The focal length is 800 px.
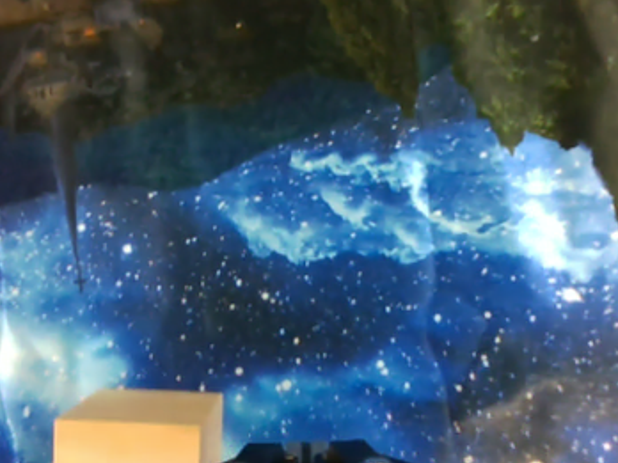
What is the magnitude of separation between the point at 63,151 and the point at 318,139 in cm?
12.1

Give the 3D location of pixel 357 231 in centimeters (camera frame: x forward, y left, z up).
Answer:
(37.4, -2.3, 0.0)

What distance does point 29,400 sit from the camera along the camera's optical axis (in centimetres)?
38.5

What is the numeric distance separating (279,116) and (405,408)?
14.9cm

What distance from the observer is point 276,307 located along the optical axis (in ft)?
1.237

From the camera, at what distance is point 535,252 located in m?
0.368

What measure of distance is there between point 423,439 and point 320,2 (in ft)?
0.685

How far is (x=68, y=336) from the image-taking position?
384 millimetres

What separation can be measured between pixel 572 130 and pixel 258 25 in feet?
0.499

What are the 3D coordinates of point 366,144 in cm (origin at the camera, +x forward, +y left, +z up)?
(37.3, -2.7, 4.0)

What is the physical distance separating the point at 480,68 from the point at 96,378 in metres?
0.232

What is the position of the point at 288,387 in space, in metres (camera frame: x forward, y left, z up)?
(0.377, 0.010, -0.074)

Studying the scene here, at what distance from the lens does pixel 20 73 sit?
38.3 cm

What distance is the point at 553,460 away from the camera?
1.216 feet

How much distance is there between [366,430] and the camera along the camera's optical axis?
375 mm

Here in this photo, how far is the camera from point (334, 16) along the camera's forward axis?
37.2 centimetres

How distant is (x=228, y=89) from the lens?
376 mm

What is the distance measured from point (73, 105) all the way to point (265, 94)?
0.091 m
